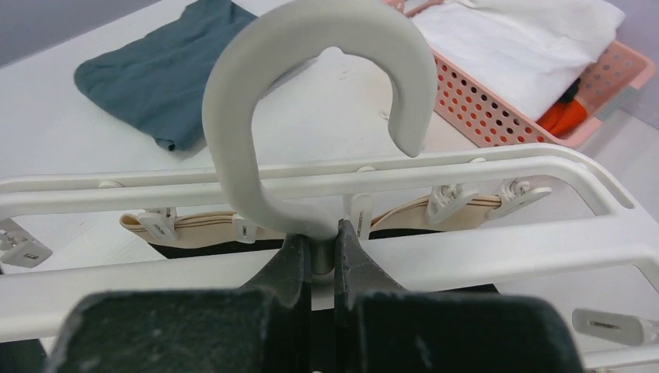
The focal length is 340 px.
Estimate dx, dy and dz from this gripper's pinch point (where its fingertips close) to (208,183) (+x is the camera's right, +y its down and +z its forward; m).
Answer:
(-0.066, -0.019, 0.039)

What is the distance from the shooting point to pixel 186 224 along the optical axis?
7.63 inches

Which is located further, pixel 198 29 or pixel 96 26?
pixel 96 26

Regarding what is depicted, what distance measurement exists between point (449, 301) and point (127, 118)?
47.3 cm

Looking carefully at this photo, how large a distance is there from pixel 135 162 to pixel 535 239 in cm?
41.0

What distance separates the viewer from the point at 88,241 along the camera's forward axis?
0.349m

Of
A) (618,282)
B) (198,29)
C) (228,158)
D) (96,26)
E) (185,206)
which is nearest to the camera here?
(228,158)

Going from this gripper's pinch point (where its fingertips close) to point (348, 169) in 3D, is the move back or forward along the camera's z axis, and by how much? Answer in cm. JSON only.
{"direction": "forward", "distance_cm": 4.2}

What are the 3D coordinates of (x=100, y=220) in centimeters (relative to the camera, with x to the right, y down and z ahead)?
(-24.6, 3.5, 36.1)

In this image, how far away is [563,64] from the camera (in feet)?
1.375

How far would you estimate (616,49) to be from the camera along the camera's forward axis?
42.1 centimetres

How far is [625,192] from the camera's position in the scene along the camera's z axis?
185 millimetres

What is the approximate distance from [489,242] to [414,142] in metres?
0.089

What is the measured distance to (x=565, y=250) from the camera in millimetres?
163

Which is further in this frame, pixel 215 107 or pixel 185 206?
pixel 185 206

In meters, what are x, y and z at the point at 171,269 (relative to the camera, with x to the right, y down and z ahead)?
(-0.069, 0.036, 0.147)

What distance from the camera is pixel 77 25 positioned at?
21.85 inches

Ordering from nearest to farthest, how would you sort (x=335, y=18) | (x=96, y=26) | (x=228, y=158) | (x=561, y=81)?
(x=335, y=18), (x=228, y=158), (x=561, y=81), (x=96, y=26)

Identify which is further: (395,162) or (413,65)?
(395,162)

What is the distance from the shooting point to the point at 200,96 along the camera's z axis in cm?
41.1

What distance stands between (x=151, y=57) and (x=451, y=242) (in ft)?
1.510

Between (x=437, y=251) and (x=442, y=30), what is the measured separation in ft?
1.234

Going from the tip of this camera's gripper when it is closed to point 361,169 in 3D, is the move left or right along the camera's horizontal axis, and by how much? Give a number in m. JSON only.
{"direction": "right", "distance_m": 0.021}

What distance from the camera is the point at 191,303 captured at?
0.034 m

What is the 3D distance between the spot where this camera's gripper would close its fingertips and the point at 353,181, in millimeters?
47

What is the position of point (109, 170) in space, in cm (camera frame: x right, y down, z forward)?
(-25.6, -2.0, 39.2)

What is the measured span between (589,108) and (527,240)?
403 millimetres
